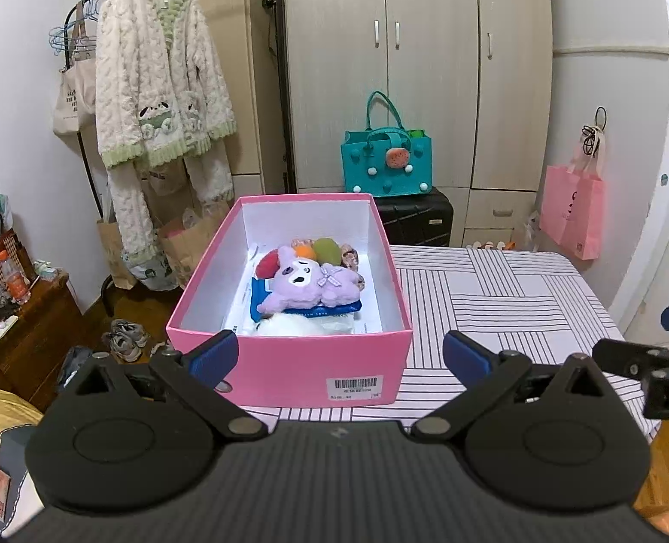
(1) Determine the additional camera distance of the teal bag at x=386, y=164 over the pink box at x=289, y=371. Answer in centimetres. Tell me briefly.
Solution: Close to 72.7 cm.
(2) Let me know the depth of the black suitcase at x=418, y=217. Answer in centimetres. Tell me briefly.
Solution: Around 104.1 cm.
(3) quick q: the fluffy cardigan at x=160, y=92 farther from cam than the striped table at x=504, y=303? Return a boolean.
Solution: True
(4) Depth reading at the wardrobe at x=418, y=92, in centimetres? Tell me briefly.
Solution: I'd say 100.5 cm.
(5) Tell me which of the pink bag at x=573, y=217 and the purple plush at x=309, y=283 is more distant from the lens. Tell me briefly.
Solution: The pink bag is more distant.
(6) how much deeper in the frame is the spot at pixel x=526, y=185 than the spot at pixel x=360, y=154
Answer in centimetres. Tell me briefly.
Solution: Looks like 21.7 cm.
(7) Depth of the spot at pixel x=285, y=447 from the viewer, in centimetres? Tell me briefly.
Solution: Its depth is about 5.3 cm.
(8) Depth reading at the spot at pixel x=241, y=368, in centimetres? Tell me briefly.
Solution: It's 26.2 cm away.
